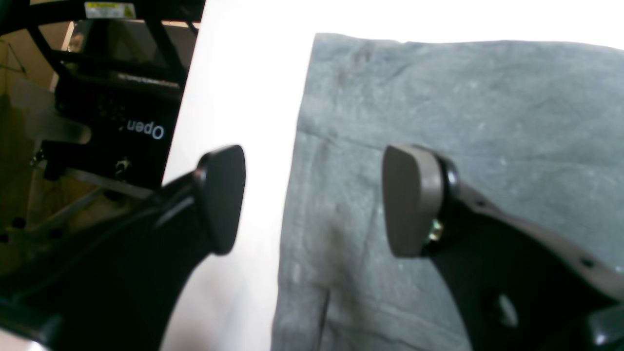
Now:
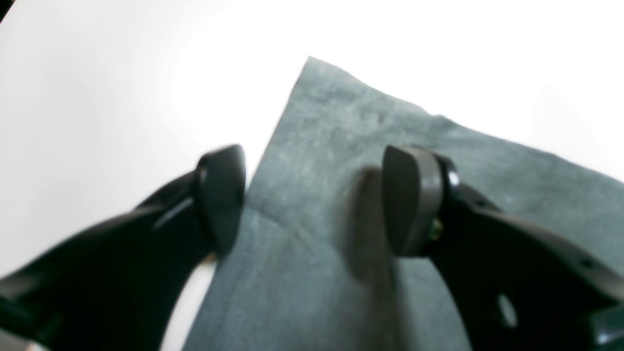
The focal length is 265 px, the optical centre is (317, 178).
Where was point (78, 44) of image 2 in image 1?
[272, 25]
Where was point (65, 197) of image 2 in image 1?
[284, 103]
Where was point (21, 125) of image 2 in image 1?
[257, 73]
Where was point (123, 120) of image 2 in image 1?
[303, 60]
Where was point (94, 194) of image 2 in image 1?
[297, 100]
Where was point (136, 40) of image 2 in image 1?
[300, 14]
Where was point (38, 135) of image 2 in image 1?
[266, 76]
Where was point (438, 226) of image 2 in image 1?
on the gripper
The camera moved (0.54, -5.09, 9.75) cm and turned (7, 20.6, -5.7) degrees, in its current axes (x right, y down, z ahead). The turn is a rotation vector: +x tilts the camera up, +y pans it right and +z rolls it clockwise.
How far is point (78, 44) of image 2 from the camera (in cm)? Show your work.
Same point in image 1: (272, 25)
Lens distortion: small
Without the rotation = (272, 25) rotated by (-7, -20.6, 5.7) degrees = (185, 41)
Shift in x = 185 - 78 = 107 px
Pixels from centre = 185 - 317 = -132 px
Depth = (focal length · move right - pixels from centre · move ahead) / shift = (265 · 0.54 - (-132) · 9.75) / 107 = (143.1 - (-1287)) / 107 = 1430.1 / 107 = 13.4 cm
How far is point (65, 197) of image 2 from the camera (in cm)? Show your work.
Same point in image 1: (284, 103)
Lens distortion: small
Without the rotation = (284, 103) rotated by (-7, -20.6, 5.7) degrees = (188, 123)
Shift in x = 188 - 65 = 123 px
Pixels from centre = 188 - 317 = -129 px
Depth = (focal length · move right - pixels from centre · move ahead) / shift = (265 · 0.54 - (-129) · 9.75) / 123 = (143.1 - (-1257.75)) / 123 = 1400.85 / 123 = 11.4 cm
